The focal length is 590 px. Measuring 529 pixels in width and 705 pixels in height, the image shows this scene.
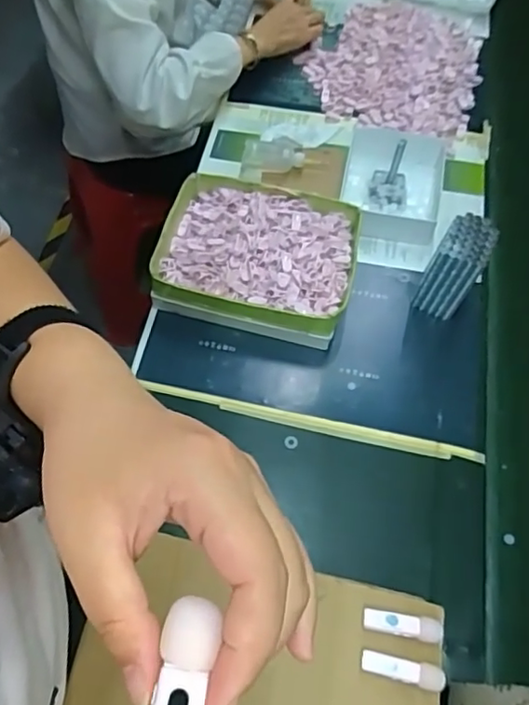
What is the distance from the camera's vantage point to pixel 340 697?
50.0 cm

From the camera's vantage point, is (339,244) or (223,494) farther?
(339,244)

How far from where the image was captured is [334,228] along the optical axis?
2.454 ft

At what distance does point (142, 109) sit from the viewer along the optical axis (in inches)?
32.36

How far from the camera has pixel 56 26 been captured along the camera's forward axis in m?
0.881

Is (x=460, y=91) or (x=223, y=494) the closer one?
(x=223, y=494)

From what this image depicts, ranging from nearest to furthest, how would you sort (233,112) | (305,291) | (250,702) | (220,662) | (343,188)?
(220,662) → (250,702) → (305,291) → (343,188) → (233,112)

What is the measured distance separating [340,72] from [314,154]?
0.176 m

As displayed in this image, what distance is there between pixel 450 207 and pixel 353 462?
0.400 m

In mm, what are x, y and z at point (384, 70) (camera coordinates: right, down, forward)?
(175, -425, 908)

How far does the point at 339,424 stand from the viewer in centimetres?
68.0

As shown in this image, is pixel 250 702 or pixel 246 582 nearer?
pixel 246 582

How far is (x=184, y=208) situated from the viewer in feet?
2.440

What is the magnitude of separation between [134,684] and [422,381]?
22.90 inches

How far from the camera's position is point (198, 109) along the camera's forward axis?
87.2cm

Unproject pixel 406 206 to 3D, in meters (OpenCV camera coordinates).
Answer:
(0.184, -0.195, 0.807)

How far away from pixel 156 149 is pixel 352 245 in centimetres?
46.2

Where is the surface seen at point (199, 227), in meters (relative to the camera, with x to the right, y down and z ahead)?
(-0.086, -0.160, 0.745)

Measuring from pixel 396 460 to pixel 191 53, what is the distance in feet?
2.017

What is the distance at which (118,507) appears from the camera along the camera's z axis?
0.191m

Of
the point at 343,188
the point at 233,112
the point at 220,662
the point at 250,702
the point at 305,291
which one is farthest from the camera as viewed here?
the point at 233,112

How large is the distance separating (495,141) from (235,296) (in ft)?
1.615

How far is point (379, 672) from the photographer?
1.623ft
